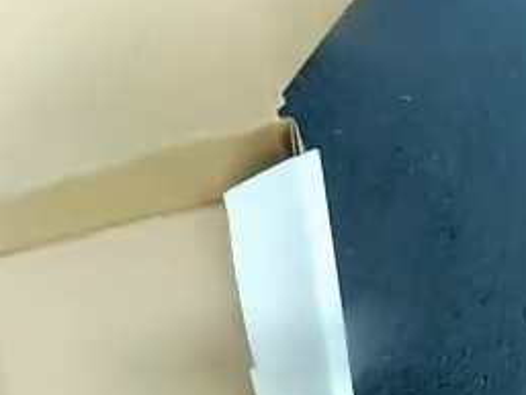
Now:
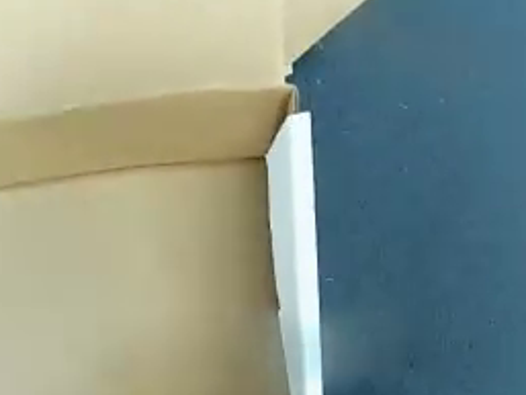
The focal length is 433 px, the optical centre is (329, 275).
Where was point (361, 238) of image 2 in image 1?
[380, 246]
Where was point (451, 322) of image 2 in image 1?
[486, 336]
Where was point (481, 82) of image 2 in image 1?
[518, 61]
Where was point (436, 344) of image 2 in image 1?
[469, 361]
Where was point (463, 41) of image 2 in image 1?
[493, 17]
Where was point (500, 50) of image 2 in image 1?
out of view
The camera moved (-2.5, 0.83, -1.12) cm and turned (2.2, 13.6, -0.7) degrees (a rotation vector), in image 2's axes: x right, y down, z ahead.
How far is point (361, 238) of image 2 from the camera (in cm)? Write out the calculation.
In image 1: (380, 246)
Lens distortion: small
Without the rotation = (380, 246) rotated by (-2.2, -13.6, 0.7) degrees = (277, 263)
Shift in x = 277 - 361 = -84 px
Pixels from centre = 277 - 329 = -52 px
Depth = (focal length * move right - pixels from centre * move ahead) / shift = (433 * (-2.5) - (-52) * (-1.12)) / (-84) = (-1082.5 - 58.24) / (-84) = -1140.74 / (-84) = 13.6 cm
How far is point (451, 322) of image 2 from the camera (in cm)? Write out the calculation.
In image 1: (486, 336)
Lens distortion: too large to triangulate
Depth by eye ≈ 14.5 cm
